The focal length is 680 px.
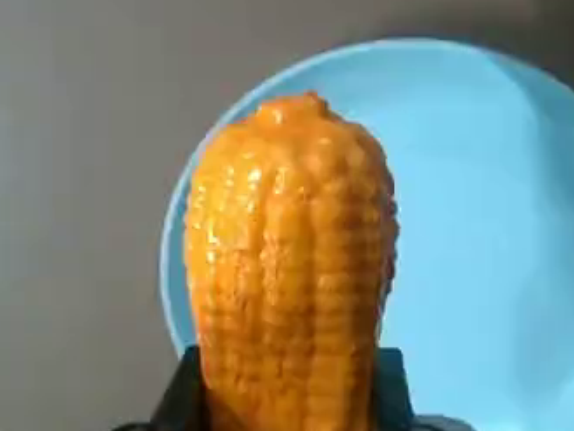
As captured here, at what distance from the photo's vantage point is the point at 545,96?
219mm

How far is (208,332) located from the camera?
0.131 metres

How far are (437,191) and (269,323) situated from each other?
0.454 ft

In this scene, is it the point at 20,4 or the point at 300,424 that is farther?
the point at 20,4

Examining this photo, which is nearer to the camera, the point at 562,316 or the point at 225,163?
the point at 225,163

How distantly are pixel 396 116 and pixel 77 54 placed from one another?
12.3cm

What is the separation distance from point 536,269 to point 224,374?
0.523 ft

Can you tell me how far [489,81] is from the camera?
8.80 inches

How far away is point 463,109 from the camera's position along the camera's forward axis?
0.233 m

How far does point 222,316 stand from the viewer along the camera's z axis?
0.418 ft

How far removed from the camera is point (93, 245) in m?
0.284

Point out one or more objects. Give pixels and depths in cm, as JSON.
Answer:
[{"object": "orange-yellow corn", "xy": [290, 245], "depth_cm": 12.1}, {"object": "blue plate", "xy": [541, 245], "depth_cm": 24.6}]

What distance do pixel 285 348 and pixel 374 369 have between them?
0.023m

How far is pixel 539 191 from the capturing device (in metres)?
0.239

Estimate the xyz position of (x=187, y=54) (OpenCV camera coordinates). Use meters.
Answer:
(-0.037, -0.060, 0.249)

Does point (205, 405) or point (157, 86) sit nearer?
point (205, 405)

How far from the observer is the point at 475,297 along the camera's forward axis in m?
0.258

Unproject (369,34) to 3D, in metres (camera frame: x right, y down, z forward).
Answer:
(0.029, -0.065, 0.235)
